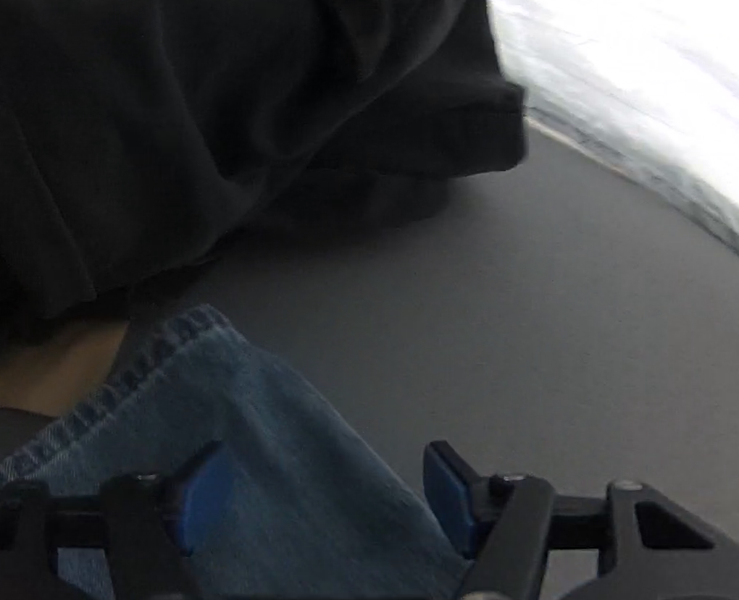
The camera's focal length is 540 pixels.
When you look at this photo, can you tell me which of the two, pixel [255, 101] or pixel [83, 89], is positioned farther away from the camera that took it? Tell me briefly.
Pixel [255, 101] is further away.
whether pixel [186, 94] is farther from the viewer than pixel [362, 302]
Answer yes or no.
No.
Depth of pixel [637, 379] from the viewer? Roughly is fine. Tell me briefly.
23 cm, roughly.
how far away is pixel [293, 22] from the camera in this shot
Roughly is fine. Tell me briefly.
I'd say 14 cm.
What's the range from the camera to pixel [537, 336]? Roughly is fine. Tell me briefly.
Estimated at 25 cm.
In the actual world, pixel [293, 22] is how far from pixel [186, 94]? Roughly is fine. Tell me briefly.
Roughly 4 cm in a straight line.
